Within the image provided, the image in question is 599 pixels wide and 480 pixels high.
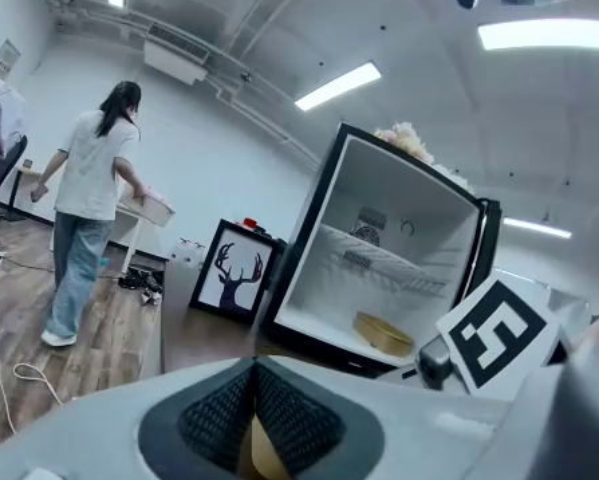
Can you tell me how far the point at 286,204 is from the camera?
3813mm

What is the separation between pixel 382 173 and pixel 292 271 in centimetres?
32.8

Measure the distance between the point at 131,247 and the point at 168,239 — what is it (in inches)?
33.68

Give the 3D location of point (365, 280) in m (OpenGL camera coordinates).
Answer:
(0.206, -0.124, -0.624)

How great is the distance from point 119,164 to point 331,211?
1.045 metres

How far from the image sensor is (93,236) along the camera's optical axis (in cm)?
73.2

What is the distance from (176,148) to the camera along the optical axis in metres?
2.624

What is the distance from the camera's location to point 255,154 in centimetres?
339.4

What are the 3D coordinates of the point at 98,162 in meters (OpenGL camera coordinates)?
(-0.991, 0.429, -0.692)

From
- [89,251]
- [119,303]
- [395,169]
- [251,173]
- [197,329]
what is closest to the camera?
[197,329]

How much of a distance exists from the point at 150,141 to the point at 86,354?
9.785 ft

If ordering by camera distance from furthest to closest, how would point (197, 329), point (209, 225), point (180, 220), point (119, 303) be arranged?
point (209, 225) → point (180, 220) → point (119, 303) → point (197, 329)

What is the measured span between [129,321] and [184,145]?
269.5cm

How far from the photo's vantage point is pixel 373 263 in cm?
63.2

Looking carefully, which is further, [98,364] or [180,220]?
[180,220]

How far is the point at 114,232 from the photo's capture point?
2217 millimetres

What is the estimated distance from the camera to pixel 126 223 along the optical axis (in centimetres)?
231.0

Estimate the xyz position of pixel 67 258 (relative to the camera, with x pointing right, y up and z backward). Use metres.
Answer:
(-1.239, -0.072, -0.657)

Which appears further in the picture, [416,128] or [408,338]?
[416,128]

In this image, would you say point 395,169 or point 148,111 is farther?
point 148,111

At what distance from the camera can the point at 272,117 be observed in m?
3.191

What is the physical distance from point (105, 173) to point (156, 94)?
2759mm

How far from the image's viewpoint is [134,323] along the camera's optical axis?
1133 mm
